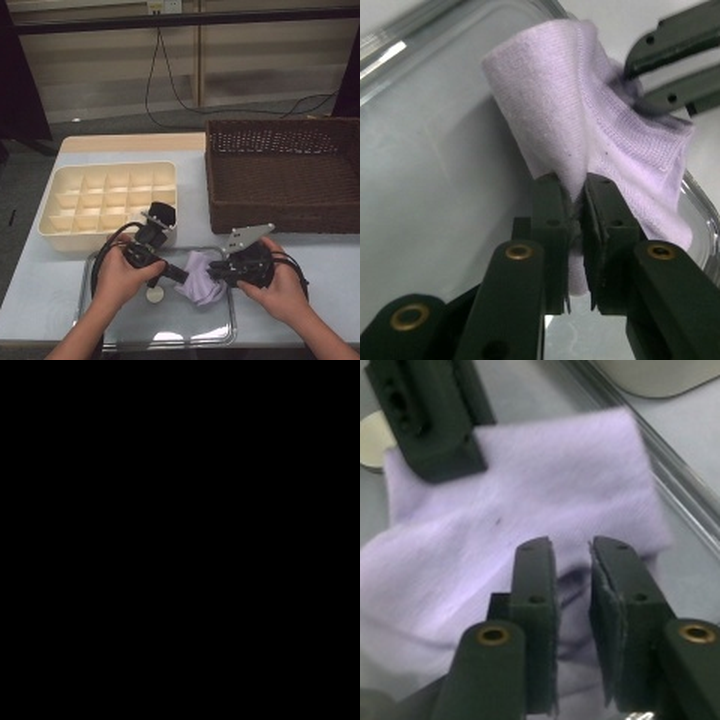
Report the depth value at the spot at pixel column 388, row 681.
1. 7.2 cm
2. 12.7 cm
2
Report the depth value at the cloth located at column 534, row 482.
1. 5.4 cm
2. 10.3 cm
2
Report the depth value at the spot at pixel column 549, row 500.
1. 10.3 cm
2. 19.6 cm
1
